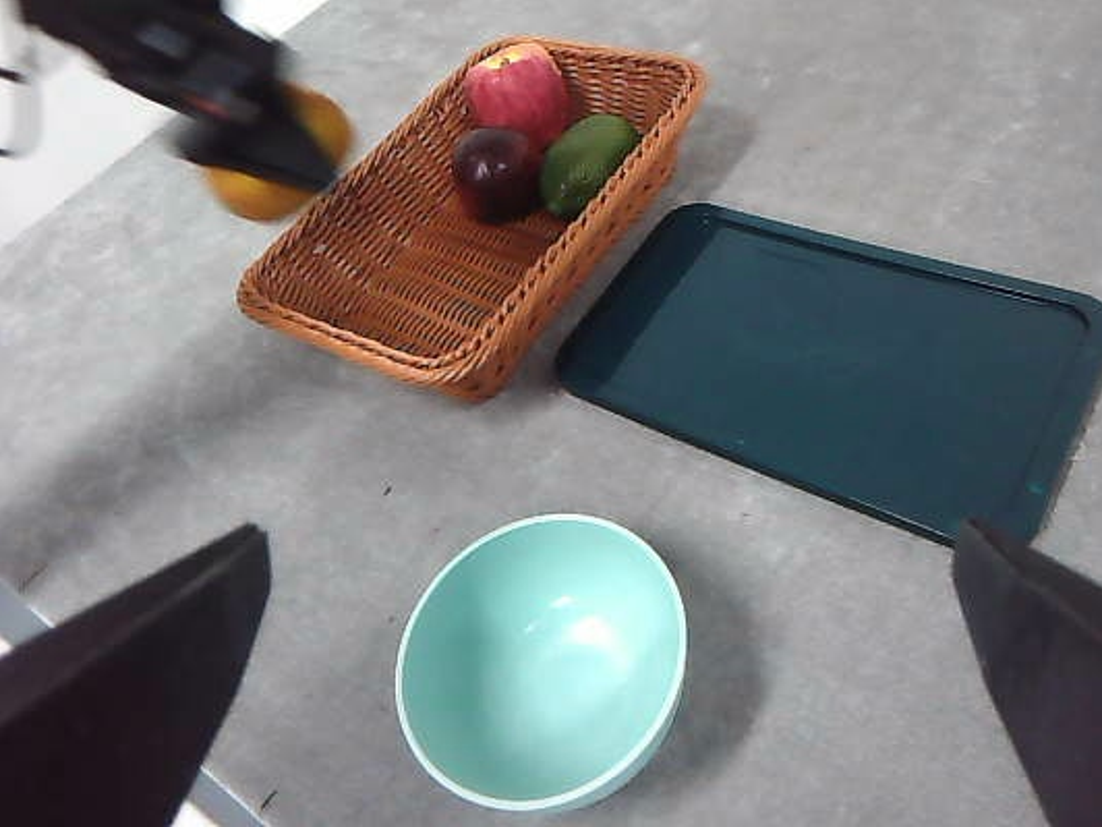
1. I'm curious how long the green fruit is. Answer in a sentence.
Measured along its longest side, the green fruit is about 2.9 inches.
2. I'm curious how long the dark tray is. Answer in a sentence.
Measured along its longest side, the dark tray is about 10.6 inches.
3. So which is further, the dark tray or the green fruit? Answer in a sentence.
Comparing how far the dark tray and the green fruit are from the camera, the farther is the green fruit.
